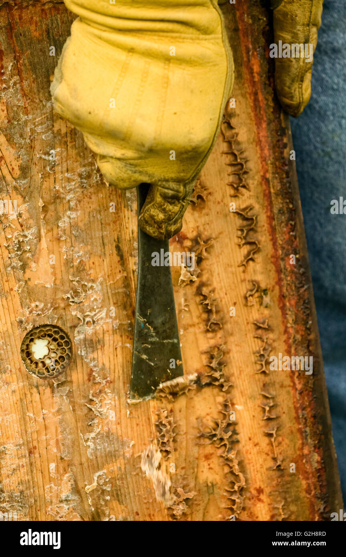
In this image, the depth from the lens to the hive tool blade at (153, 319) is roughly 717 mm.
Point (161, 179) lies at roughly 615 mm from the camera.
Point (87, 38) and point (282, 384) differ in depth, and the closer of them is point (87, 38).
